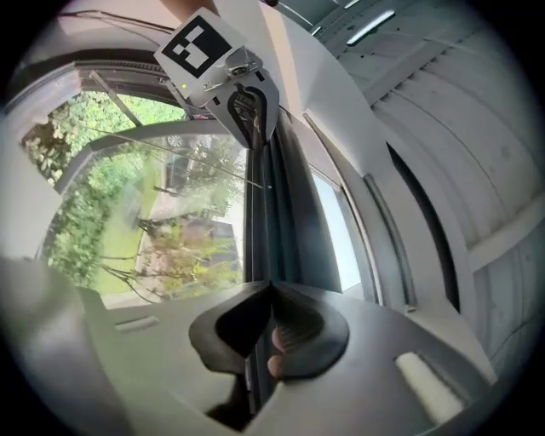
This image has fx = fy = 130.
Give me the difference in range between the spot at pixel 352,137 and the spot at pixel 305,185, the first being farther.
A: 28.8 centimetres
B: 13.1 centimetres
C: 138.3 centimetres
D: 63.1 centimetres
A: 28.8 centimetres

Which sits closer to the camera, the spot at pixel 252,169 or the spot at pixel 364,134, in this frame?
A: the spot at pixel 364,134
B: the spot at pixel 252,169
B: the spot at pixel 252,169

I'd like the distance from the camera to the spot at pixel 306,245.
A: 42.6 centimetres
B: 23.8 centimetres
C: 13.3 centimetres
C: 13.3 centimetres

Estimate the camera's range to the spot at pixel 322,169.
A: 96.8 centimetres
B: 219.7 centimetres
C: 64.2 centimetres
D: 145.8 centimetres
C: 64.2 centimetres

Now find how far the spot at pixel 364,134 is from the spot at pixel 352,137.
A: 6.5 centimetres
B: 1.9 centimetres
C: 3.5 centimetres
A: 6.5 centimetres

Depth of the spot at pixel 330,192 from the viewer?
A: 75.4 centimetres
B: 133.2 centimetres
A: 75.4 centimetres

